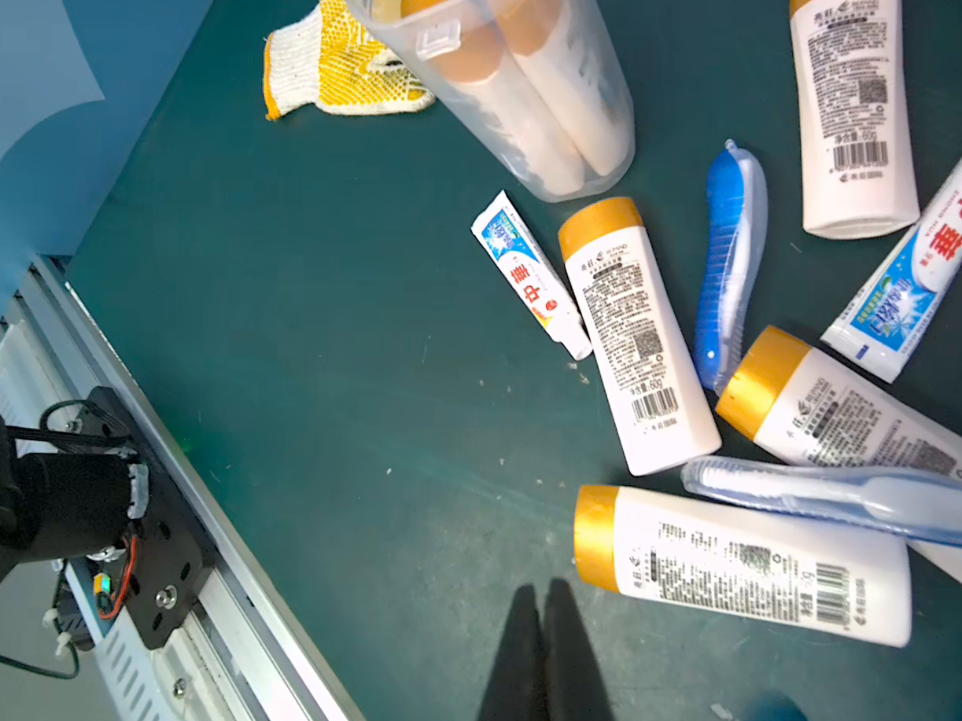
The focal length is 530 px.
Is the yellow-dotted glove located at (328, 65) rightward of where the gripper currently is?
No
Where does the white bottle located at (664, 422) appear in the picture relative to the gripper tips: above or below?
Above
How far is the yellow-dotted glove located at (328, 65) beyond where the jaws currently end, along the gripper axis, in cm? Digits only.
37.4
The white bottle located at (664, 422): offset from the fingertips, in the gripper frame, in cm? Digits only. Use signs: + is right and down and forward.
(5.5, 4.8, 12.0)
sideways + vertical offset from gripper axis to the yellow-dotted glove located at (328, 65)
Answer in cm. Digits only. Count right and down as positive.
(-15.7, -6.9)
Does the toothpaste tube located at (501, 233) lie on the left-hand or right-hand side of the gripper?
left
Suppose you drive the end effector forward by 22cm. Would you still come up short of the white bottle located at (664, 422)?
No
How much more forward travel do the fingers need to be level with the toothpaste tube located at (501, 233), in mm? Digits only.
224
